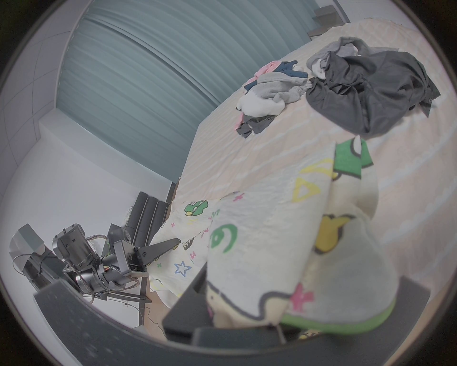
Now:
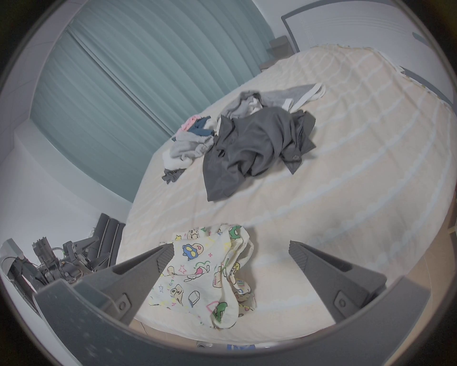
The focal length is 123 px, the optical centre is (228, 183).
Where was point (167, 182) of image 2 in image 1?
[245, 136]
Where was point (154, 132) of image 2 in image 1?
[198, 103]
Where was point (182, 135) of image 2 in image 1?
[268, 76]
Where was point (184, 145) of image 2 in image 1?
[274, 85]
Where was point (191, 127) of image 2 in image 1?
[276, 69]
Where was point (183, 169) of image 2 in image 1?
[273, 116]
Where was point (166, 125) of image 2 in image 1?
[213, 96]
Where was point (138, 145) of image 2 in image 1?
[180, 118]
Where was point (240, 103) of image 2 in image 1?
[340, 48]
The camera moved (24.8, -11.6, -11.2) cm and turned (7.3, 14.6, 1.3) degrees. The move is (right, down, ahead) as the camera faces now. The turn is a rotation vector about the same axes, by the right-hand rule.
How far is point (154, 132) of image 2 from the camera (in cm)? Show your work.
Same point in image 1: (198, 103)
Lens distortion: too large to triangulate
Depth ≈ 135.9 cm
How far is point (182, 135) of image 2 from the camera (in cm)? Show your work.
Same point in image 1: (268, 76)
Lens distortion: too large to triangulate
Depth ≈ 52.3 cm
